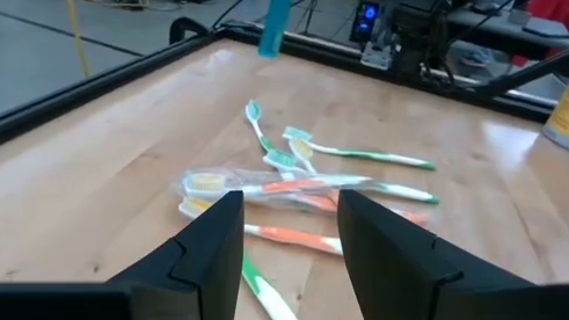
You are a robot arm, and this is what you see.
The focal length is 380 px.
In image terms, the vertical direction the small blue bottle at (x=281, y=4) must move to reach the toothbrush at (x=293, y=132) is down.
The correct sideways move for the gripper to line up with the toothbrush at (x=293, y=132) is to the right.
